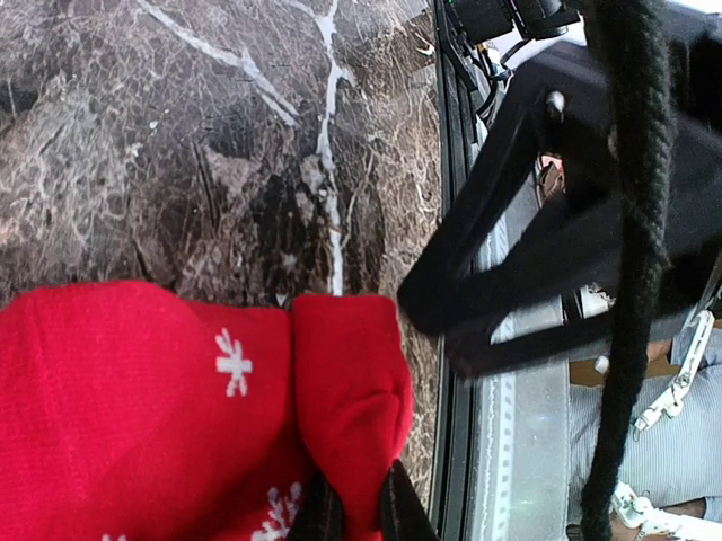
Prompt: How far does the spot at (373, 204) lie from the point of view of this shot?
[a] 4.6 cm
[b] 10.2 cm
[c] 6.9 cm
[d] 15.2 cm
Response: [d]

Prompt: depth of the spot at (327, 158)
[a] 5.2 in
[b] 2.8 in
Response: [a]

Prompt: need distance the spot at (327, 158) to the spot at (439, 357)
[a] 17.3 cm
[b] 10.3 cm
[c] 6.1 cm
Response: [b]

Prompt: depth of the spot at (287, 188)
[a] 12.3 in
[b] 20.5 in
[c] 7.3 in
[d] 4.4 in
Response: [d]

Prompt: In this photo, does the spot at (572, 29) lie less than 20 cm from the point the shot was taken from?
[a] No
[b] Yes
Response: [a]

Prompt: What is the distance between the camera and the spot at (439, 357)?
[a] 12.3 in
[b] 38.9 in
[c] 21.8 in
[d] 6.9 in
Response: [d]

